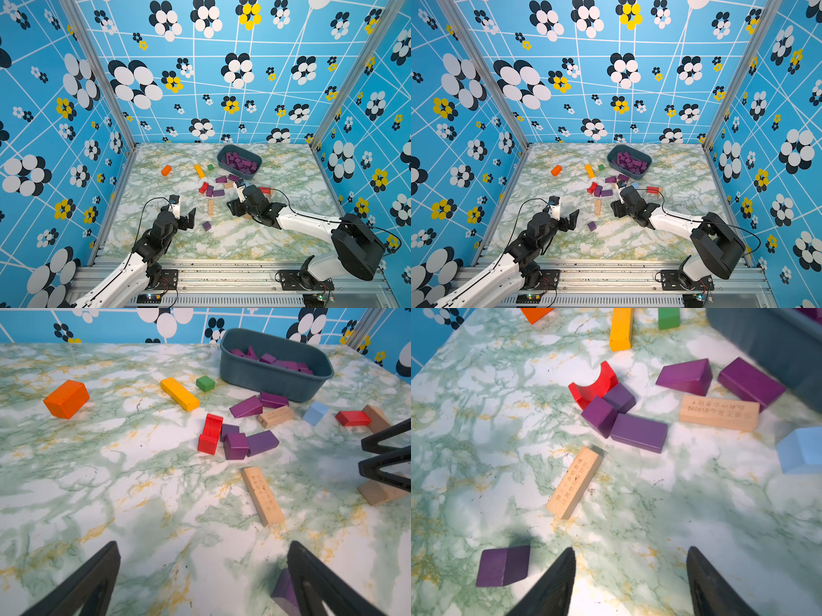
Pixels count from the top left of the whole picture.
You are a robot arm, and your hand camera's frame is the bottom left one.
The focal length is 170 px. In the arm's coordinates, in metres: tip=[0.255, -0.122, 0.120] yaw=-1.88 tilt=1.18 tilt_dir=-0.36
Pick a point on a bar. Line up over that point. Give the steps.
Bar: pixel (273, 400)
Spot straight below the gripper: (187, 578)
Offset right in the picture ≈ 0.164 m
Offset up in the picture ≈ 0.290 m
Picture right, in the arm's axes = (cos(yaw), sin(yaw)) = (cos(-1.88), sin(-1.88)) = (-0.304, -0.953)
Picture up, in the arm's axes = (-sin(yaw), cos(yaw)) = (0.953, -0.304)
Move = offset right × picture right + offset up × picture up = 0.164 × (-0.304, -0.953) + 0.290 × (0.953, -0.304) = (0.227, -0.244) m
Goal = tip + move = (0.255, -0.122) + (0.227, -0.244) = (0.482, -0.366) m
Length of the move = √(0.227² + (-0.244)²) = 0.333 m
Lined up before the move (within 0.02 m)? 0.333 ≥ 0.02, so no
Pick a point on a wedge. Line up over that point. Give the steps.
Wedge: pixel (246, 406)
Spot straight below the gripper: (187, 578)
Offset right in the picture ≈ 0.103 m
Offset up in the picture ≈ 0.263 m
Picture right, in the arm's axes = (cos(yaw), sin(yaw)) = (cos(-1.88), sin(-1.88)) = (-0.304, -0.953)
Picture up, in the arm's axes = (-sin(yaw), cos(yaw)) = (0.953, -0.304)
Move = offset right × picture right + offset up × picture up = 0.103 × (-0.304, -0.953) + 0.263 × (0.953, -0.304) = (0.219, -0.178) m
Goal = tip + move = (0.255, -0.122) + (0.219, -0.178) = (0.474, -0.300) m
Length of the move = √(0.219² + (-0.178)²) = 0.282 m
Lined up before the move (within 0.02 m)? 0.282 ≥ 0.02, so no
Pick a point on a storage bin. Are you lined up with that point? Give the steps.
Storage bin: pixel (265, 377)
Spot straight below the gripper: (187, 578)
Offset right in the picture ≈ 0.144 m
Offset up in the picture ≈ 0.323 m
Picture right, in the arm's axes = (cos(yaw), sin(yaw)) = (cos(-1.88), sin(-1.88)) = (-0.304, -0.953)
Picture up, in the arm's axes = (-sin(yaw), cos(yaw)) = (0.953, -0.304)
Move = offset right × picture right + offset up × picture up = 0.144 × (-0.304, -0.953) + 0.323 × (0.953, -0.304) = (0.264, -0.235) m
Goal = tip + move = (0.255, -0.122) + (0.264, -0.235) = (0.519, -0.357) m
Length of the move = √(0.264² + (-0.235)²) = 0.353 m
Lined up (within 0.02 m)? 0.353 ≥ 0.02, so no
